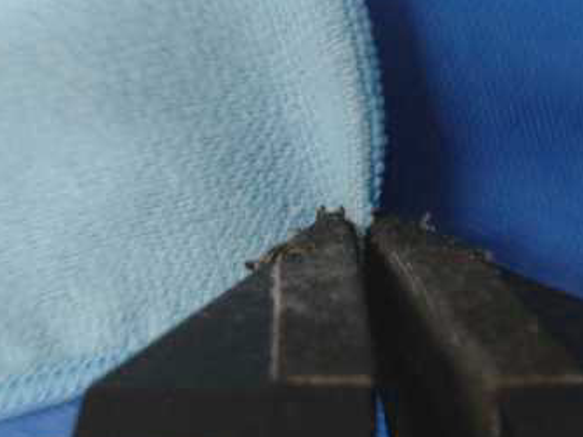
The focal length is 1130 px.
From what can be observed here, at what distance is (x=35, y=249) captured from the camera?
7.00 inches

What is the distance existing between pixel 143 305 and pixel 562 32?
75 mm

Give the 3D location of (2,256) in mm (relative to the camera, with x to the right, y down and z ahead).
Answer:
(-46, 6, 178)

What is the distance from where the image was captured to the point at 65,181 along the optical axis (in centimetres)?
17.6

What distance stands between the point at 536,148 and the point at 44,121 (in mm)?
75

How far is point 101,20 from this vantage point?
0.172 m

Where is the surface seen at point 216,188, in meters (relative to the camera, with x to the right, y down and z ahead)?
(-0.012, -0.005, 0.174)

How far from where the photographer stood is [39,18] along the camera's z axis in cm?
17.3

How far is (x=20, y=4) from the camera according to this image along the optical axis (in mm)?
173

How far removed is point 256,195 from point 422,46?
3.3 cm

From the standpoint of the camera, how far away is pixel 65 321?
0.178m

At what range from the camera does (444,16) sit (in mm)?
166

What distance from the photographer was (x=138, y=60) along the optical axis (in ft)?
0.566

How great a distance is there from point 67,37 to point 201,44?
2.1 centimetres

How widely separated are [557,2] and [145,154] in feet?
0.214

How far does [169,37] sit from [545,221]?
0.063 m

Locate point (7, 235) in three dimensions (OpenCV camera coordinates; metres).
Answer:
(-0.045, 0.003, 0.178)

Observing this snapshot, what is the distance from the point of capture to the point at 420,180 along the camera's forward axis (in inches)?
6.79
